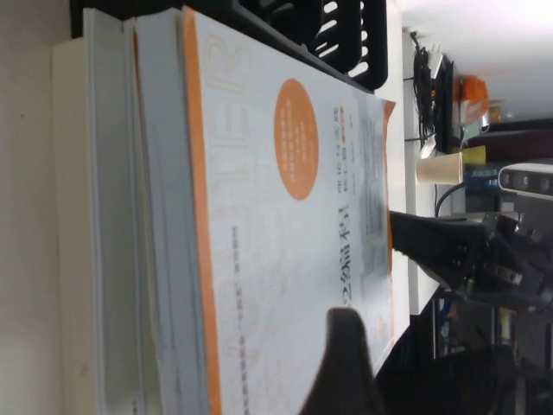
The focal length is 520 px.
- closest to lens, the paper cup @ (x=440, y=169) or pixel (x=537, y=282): pixel (x=537, y=282)
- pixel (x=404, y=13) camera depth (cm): 109
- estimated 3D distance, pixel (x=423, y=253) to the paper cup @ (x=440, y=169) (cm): 86
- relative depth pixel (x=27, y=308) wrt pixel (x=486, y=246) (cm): -14
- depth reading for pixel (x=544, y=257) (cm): 39
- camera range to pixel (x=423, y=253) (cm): 40
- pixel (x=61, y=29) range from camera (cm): 27
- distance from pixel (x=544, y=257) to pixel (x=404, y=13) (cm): 84
